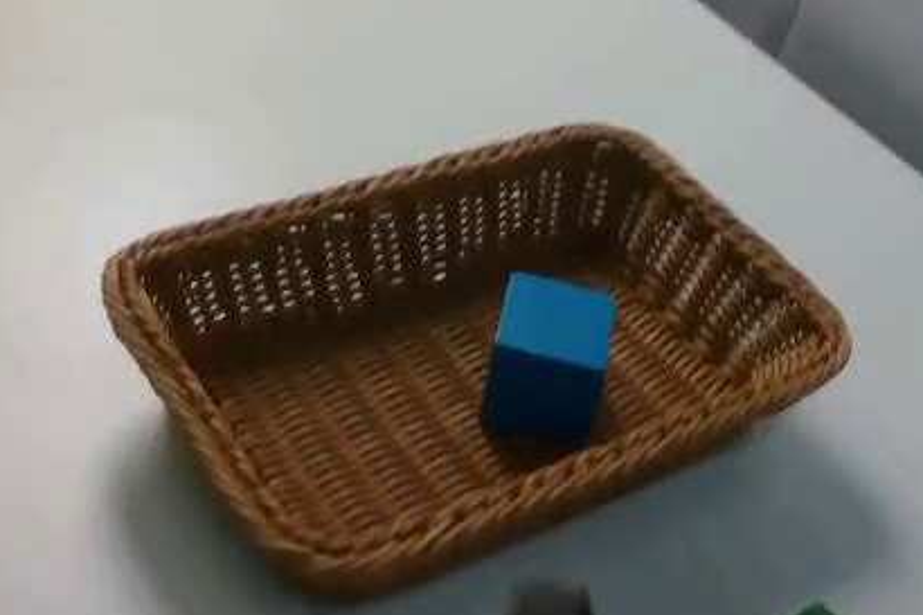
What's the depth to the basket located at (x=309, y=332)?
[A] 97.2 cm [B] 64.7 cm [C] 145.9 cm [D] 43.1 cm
[B]
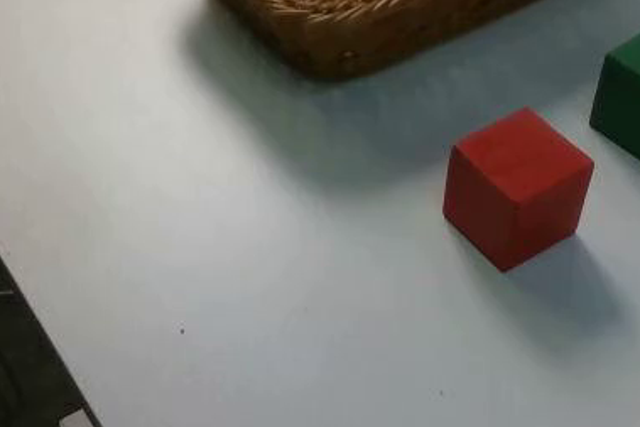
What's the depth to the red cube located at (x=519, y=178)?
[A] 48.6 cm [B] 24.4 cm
[A]
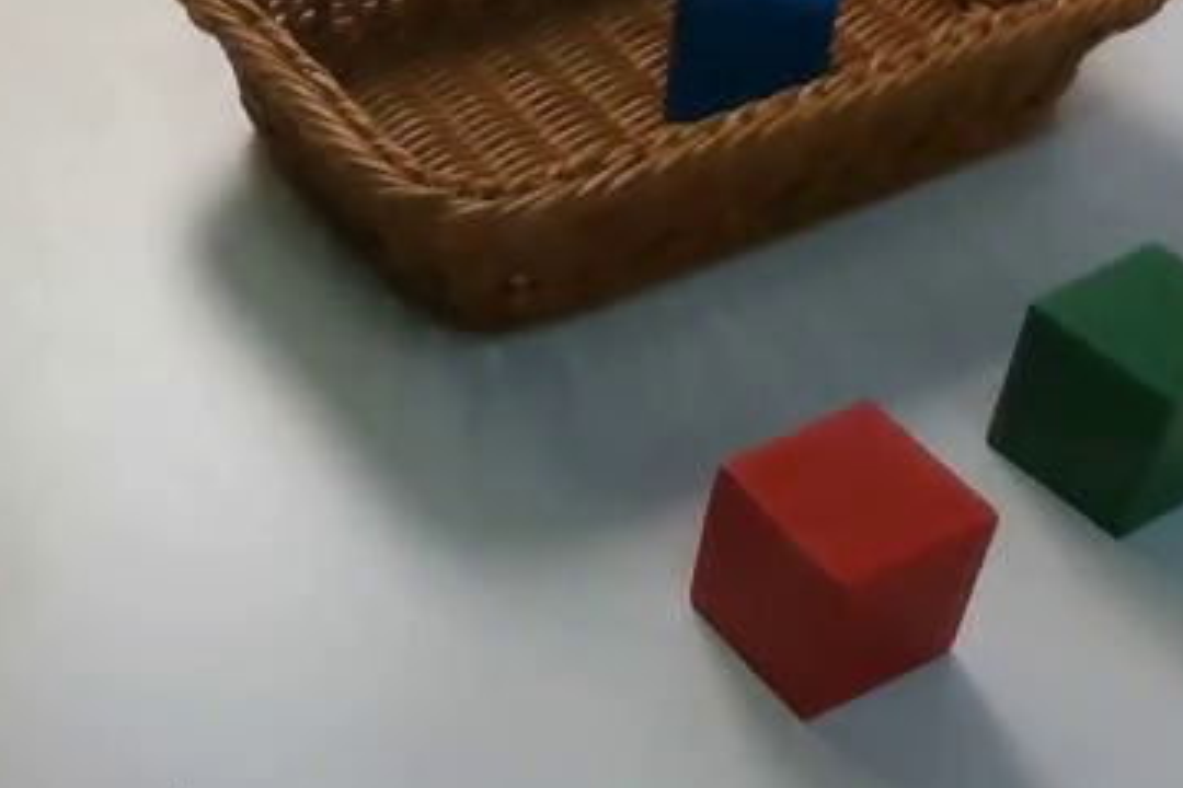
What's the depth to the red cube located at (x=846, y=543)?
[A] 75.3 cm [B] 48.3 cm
[B]
